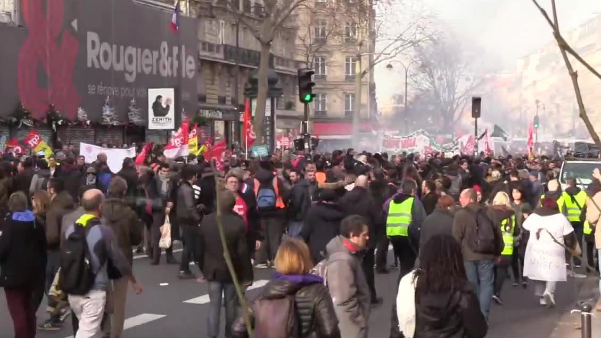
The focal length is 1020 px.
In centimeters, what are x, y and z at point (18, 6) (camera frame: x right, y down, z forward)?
(-986, -569, 3553)

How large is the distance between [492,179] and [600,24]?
37.1ft

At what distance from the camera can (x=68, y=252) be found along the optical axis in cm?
809

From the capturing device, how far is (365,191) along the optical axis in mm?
12476

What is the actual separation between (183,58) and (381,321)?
121 feet

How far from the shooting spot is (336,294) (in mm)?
6896

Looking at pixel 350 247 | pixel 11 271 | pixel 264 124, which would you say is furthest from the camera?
pixel 264 124

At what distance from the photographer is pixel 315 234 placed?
1121 centimetres

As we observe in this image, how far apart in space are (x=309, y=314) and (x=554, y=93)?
62.8 meters

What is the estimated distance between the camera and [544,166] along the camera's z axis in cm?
2602

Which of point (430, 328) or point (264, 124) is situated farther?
point (264, 124)

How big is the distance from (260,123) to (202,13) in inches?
725

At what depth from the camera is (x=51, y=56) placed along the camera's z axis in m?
36.9

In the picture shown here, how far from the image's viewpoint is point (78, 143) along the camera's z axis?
3833cm

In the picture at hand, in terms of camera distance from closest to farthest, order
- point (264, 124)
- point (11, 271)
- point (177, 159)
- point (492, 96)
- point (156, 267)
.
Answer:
point (11, 271), point (156, 267), point (177, 159), point (264, 124), point (492, 96)

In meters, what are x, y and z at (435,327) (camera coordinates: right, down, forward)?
(0.71, 0.84, 5.39)

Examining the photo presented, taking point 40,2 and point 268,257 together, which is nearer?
point 268,257

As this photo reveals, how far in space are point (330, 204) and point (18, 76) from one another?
2598 cm

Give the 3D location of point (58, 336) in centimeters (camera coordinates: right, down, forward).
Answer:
(-250, 173, 1049)

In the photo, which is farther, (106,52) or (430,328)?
(106,52)

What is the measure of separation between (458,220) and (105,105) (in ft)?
103

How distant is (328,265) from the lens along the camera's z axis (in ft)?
22.9

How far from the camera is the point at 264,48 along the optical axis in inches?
1663
